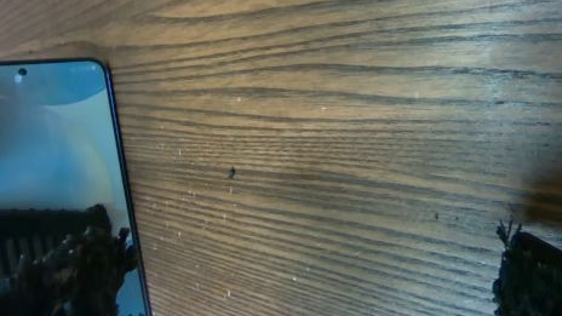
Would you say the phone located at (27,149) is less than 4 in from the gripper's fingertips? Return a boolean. false
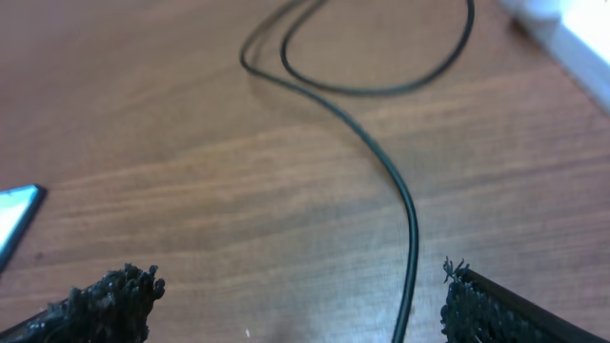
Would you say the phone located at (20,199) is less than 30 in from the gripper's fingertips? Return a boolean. true
